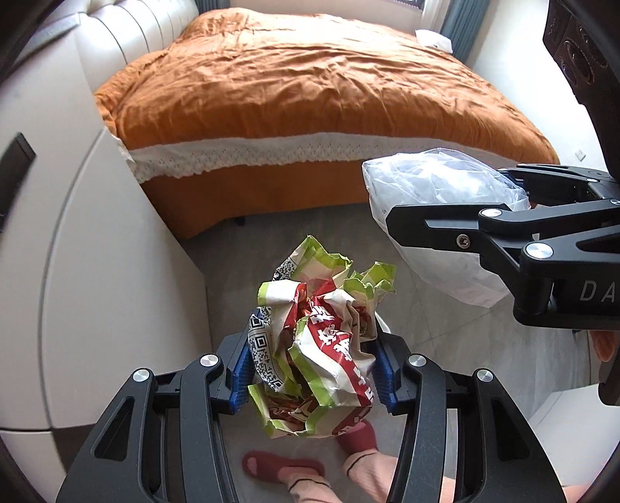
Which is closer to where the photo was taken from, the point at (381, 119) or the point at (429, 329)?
The point at (381, 119) is closer to the camera.
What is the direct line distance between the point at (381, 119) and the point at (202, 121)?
They're about 388 mm apart.
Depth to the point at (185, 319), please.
438 mm or so.
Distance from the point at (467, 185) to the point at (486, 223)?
It's about 35 mm.
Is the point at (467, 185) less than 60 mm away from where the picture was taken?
no
